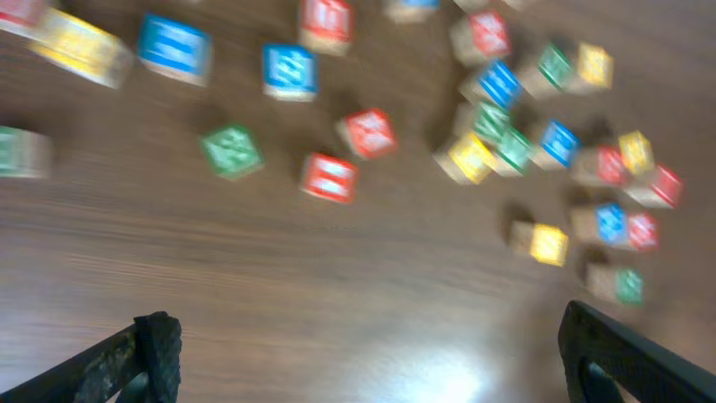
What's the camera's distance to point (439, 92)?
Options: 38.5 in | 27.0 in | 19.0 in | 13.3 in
13.3 in
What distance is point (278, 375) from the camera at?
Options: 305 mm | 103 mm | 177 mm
305 mm
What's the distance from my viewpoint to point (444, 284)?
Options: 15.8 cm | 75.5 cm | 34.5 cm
34.5 cm
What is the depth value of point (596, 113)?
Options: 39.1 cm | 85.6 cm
39.1 cm
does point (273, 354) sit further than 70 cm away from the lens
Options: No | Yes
No
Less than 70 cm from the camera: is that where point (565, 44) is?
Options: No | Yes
Yes
